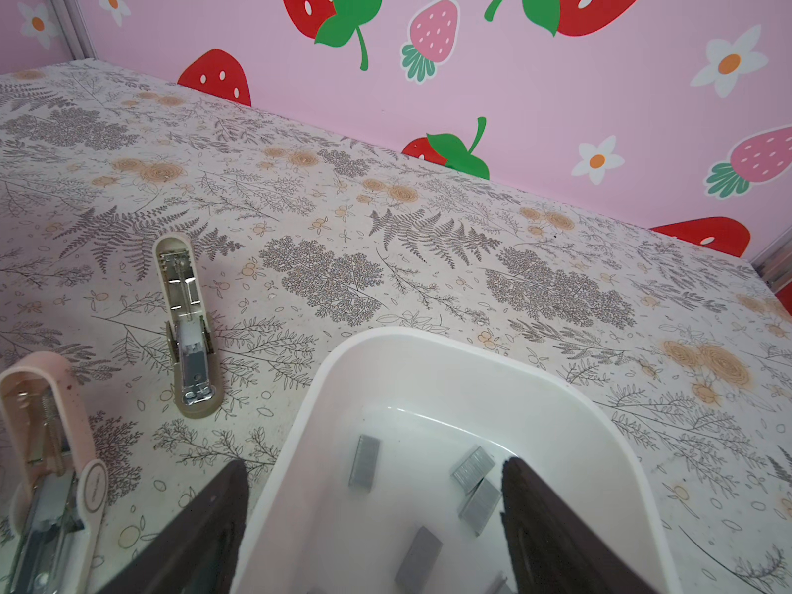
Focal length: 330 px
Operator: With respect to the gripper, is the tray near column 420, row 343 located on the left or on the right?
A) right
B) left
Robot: A
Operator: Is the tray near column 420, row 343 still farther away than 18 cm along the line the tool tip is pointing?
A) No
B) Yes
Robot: A
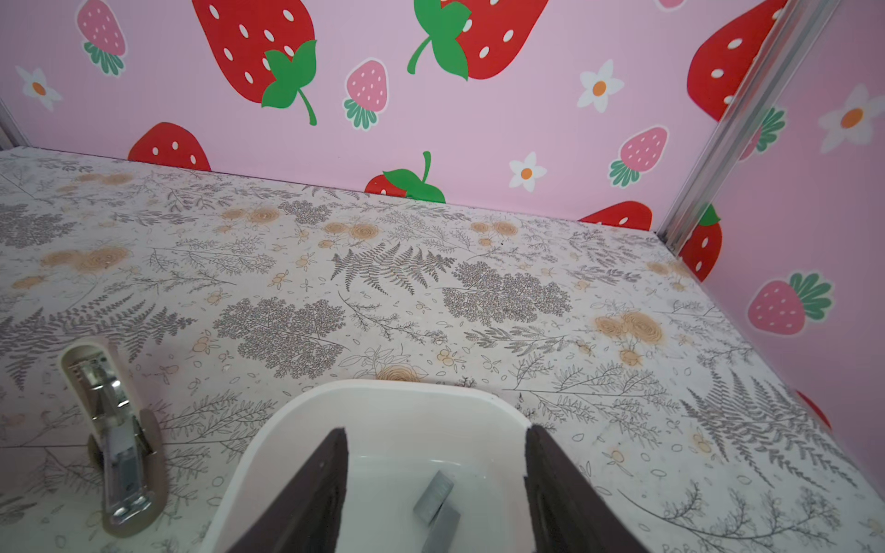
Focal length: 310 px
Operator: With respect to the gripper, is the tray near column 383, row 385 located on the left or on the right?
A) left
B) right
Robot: A
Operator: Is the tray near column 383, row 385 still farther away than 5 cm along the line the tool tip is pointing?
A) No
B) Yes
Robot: B
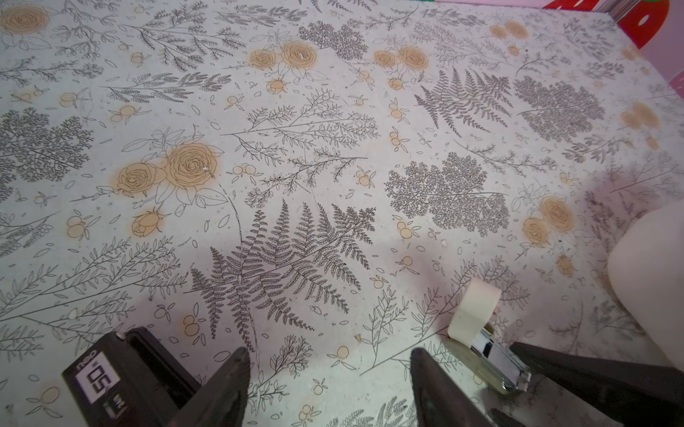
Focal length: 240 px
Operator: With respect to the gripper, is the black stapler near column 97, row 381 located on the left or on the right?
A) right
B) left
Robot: B
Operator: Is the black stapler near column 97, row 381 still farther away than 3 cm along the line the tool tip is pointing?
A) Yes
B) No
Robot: B
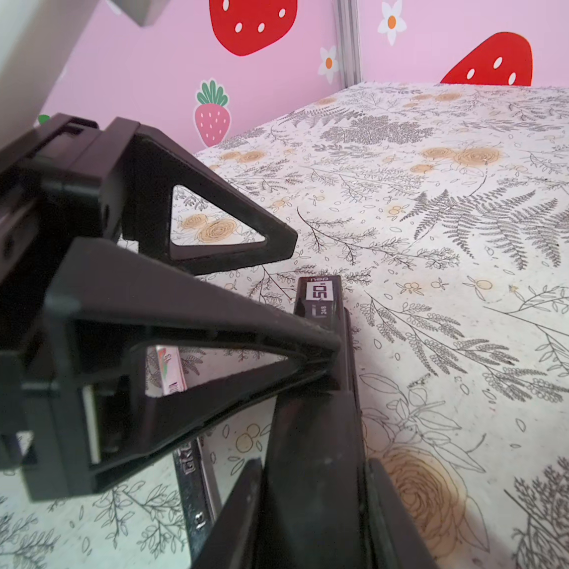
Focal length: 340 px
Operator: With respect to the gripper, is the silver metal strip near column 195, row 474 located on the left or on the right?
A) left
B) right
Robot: A
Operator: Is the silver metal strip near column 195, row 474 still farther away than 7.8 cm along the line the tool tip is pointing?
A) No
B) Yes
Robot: A
